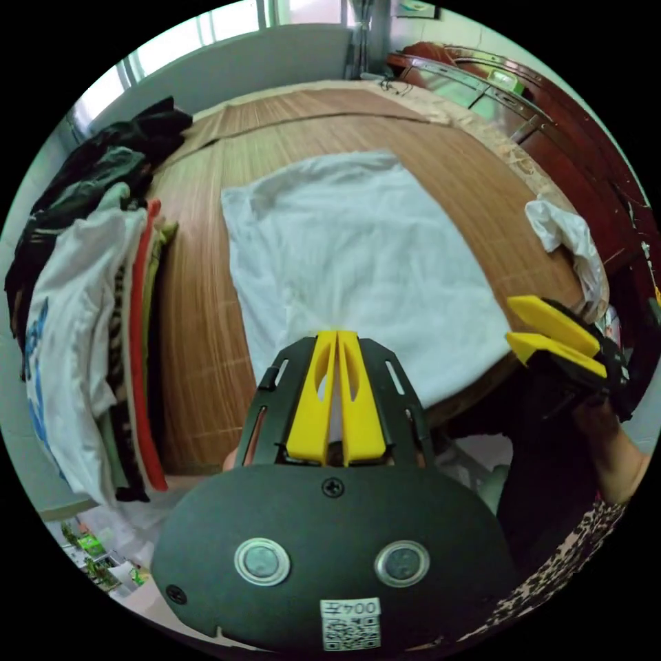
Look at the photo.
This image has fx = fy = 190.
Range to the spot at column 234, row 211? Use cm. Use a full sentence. The spot at column 234, row 211 appears at a camera distance of 23.7 cm.
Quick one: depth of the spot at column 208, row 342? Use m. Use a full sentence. The spot at column 208, row 342 sits 0.201 m from the camera.
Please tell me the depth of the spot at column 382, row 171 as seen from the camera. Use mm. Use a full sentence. Relative to the camera, the spot at column 382, row 171 sits at a depth of 254 mm.
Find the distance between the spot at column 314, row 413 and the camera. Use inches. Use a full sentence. Relative to the camera, the spot at column 314, row 413 sits at a depth of 2.9 in.
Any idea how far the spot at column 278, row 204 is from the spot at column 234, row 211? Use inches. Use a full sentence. The Euclidean distance from the spot at column 278, row 204 to the spot at column 234, row 211 measures 2.9 in.
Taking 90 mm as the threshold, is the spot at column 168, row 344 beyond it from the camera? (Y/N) Y
